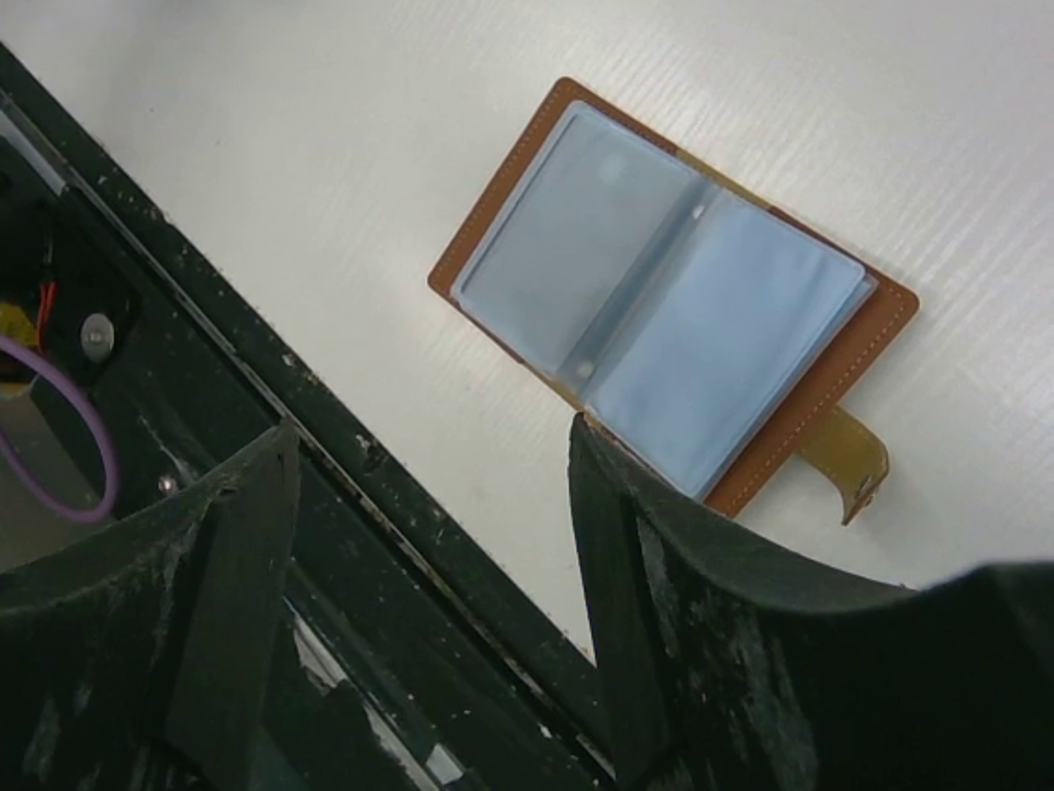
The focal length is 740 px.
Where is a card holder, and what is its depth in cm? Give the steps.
Position in the image: (562, 329)
Opposite edges: (490, 187), (830, 414)
Size in pixels = √((830 - 490)² + (414 - 187)²) = 409 px
Physical size ≈ 15.5 cm
Distance from the camera = focal length · physical size / size in pixels = 740 · 15.5 / 409 = 28.0 cm
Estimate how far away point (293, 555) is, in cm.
36.6
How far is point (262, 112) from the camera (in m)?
0.379
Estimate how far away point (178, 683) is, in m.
0.084
